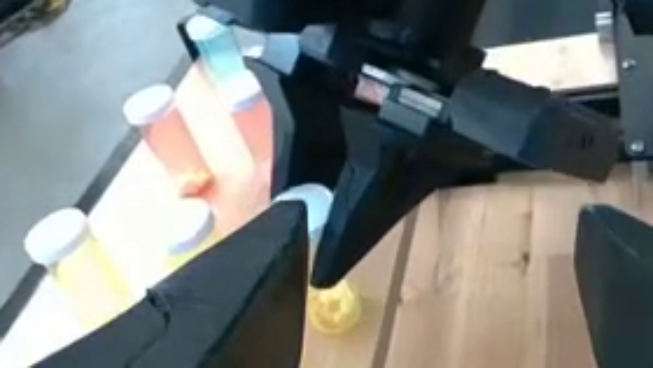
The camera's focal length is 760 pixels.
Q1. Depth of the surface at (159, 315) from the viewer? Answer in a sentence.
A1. The surface at (159, 315) sits about 7.3 centimeters away.

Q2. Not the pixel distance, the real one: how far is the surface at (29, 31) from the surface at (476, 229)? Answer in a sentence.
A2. That's roughly 347.0 centimeters.

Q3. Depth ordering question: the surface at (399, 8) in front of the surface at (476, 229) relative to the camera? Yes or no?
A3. Yes.

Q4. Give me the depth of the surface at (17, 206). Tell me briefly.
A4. Depth: 238.7 centimeters.

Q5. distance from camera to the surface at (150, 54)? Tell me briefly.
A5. Estimated at 293.5 centimeters.

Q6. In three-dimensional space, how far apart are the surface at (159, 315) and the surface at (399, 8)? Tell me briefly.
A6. 20.3 centimeters or so.

